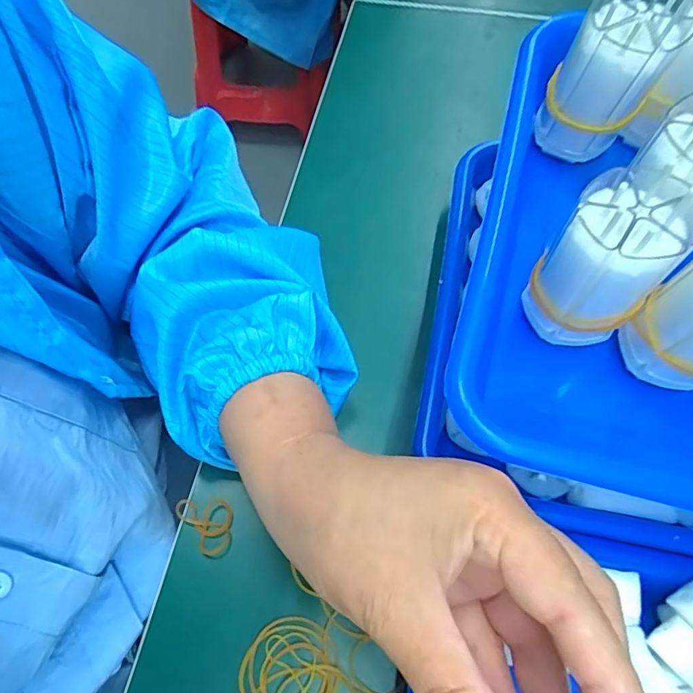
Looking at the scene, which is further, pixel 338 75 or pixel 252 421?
pixel 338 75

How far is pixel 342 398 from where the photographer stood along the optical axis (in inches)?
11.03

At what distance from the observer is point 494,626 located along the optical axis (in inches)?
7.42

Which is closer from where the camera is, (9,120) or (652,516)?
(9,120)

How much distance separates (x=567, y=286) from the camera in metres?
0.211

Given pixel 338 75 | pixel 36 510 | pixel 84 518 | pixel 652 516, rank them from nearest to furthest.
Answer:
pixel 36 510 < pixel 84 518 < pixel 652 516 < pixel 338 75

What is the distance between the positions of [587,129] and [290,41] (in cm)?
113.7

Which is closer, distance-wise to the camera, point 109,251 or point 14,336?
point 14,336

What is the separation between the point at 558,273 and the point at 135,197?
7.65 inches

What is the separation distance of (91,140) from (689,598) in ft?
1.088

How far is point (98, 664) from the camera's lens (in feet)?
0.750

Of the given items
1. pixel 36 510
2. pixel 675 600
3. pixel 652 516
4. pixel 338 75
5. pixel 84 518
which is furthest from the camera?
pixel 338 75

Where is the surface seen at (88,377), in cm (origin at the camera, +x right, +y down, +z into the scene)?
(-12.0, 1.5, 22.0)

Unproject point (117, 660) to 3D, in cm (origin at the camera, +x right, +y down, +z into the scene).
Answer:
(-12.0, 16.5, 23.2)

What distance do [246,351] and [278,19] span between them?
1195 millimetres

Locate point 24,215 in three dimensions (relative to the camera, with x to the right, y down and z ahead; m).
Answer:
(-0.132, -0.052, 0.201)

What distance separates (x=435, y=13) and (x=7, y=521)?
0.507 metres

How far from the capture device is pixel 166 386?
9.60 inches

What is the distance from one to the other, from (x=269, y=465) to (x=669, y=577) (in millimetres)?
198

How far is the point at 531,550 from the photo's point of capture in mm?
157

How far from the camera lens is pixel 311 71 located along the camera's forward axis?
4.136 ft

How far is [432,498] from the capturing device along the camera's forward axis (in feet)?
0.545

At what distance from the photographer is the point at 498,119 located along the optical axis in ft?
1.407
